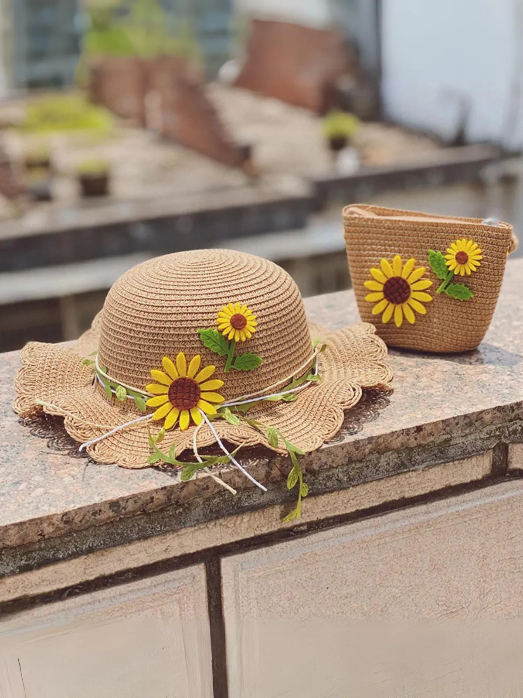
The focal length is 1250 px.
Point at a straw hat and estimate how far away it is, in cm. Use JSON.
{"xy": [200, 364], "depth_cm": 96.2}
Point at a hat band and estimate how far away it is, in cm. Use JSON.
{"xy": [236, 400], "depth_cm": 97.6}
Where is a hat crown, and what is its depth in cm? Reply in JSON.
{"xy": [193, 306], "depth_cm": 95.7}
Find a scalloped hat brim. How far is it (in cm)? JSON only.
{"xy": [130, 444], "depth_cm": 96.2}
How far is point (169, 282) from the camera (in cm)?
97.2
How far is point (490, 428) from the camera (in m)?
1.04
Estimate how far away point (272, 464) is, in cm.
95.9
